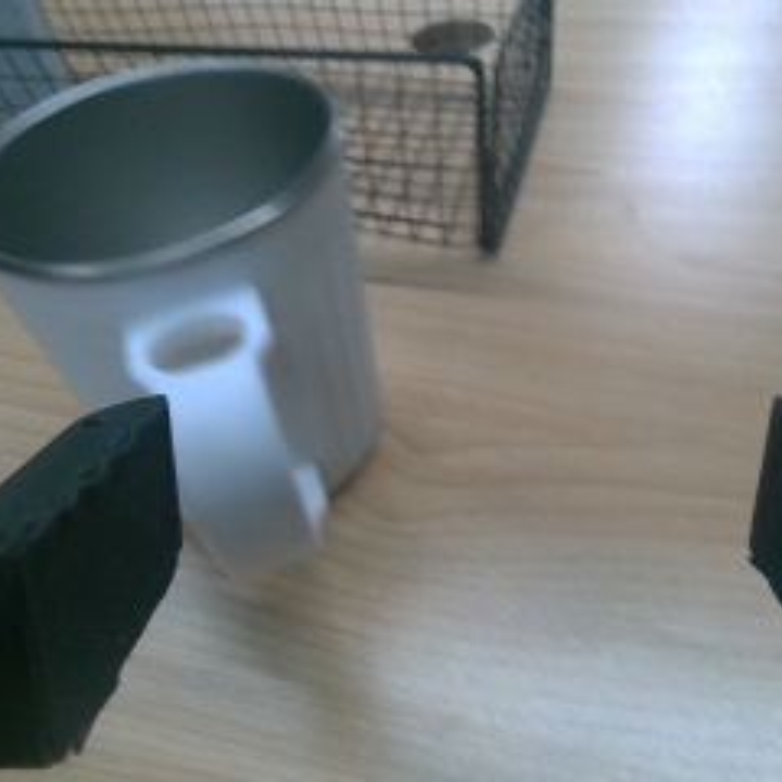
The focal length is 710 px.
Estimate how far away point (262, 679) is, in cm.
18.0
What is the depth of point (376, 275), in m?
0.28
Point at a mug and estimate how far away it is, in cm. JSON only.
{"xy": [184, 294], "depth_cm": 13.4}
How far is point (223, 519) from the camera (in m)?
0.13
